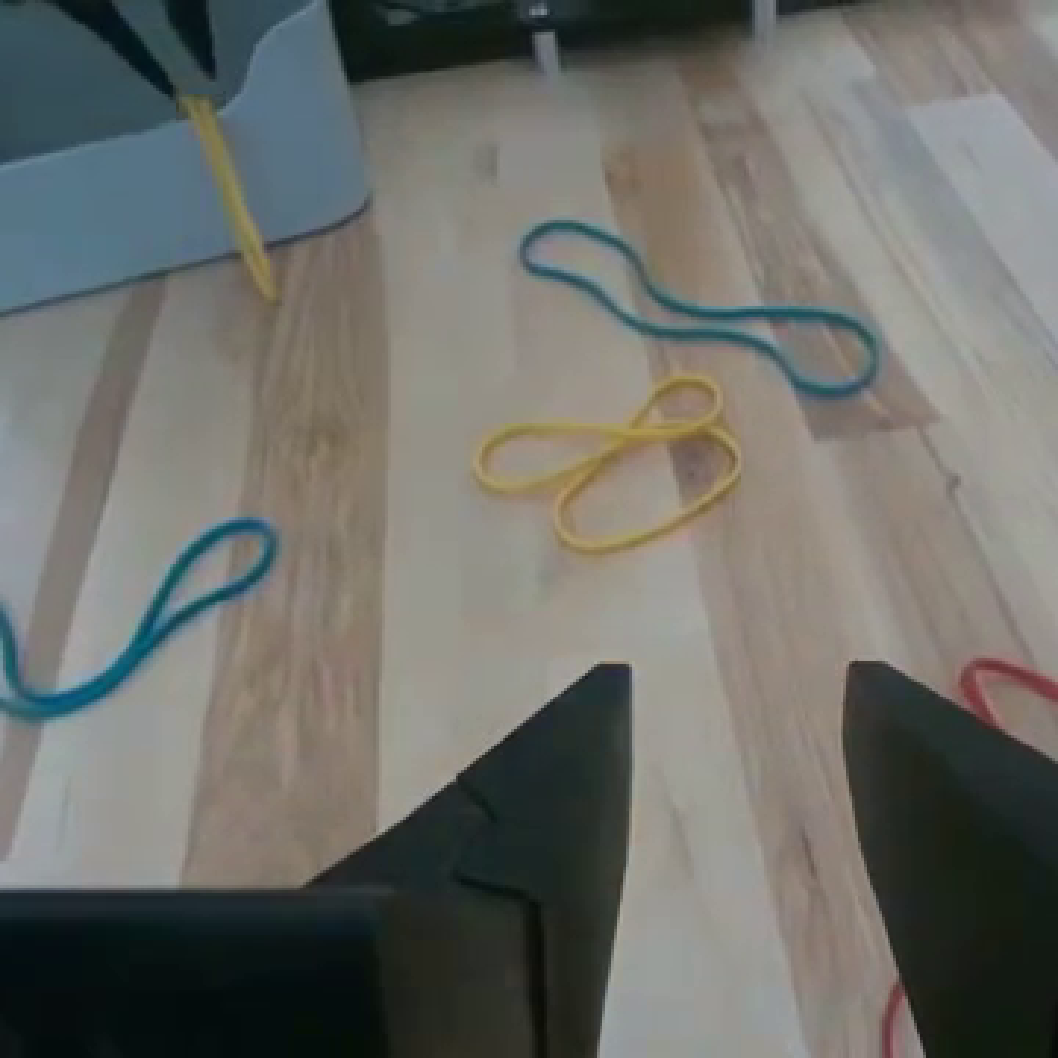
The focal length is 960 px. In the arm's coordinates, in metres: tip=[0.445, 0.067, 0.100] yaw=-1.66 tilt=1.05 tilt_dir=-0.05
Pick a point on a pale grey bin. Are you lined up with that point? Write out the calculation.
Pale grey bin: pixel (10, 174)
Where the gripper would land if lowered vertically: (740, 975)
Error right in the picture ~ -0.234 m
Error up in the picture ~ 0.242 m
Picture right, in the arm's axes = (cos(yaw), sin(yaw)) = (cos(-1.66), sin(-1.66)) = (-0.089, -0.996)
Picture up, in the arm's axes = (-sin(yaw), cos(yaw)) = (0.996, -0.089)
Move = error right * picture right + error up * picture up = -0.234 * (-0.089, -0.996) + 0.242 * (0.996, -0.089) = (0.262, 0.212) m
Target = tip + move = (0.445, 0.067) + (0.262, 0.212) = (0.707, 0.279) m
Length of the move = sqrt(0.262**2 + 0.212**2) = 0.337 m
Lined up (within 0.02 m)? 0.337 >= 0.02, so no
